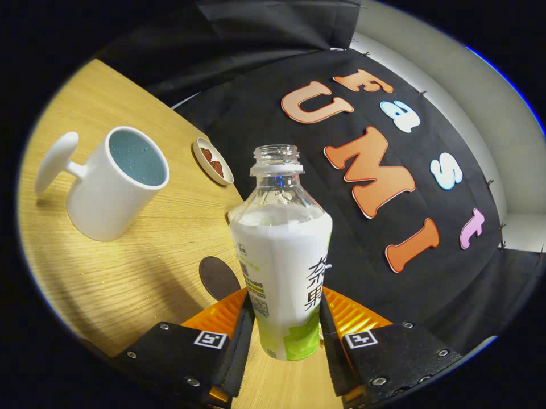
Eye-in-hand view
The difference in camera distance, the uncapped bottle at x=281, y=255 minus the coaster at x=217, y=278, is -0.199 meters.
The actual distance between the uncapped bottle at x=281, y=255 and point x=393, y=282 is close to 0.801 meters.
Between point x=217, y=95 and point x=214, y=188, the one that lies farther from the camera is point x=217, y=95.
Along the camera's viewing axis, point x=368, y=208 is 0.655 meters out.
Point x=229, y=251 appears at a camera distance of 0.368 meters.
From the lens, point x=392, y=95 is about 0.737 meters away.
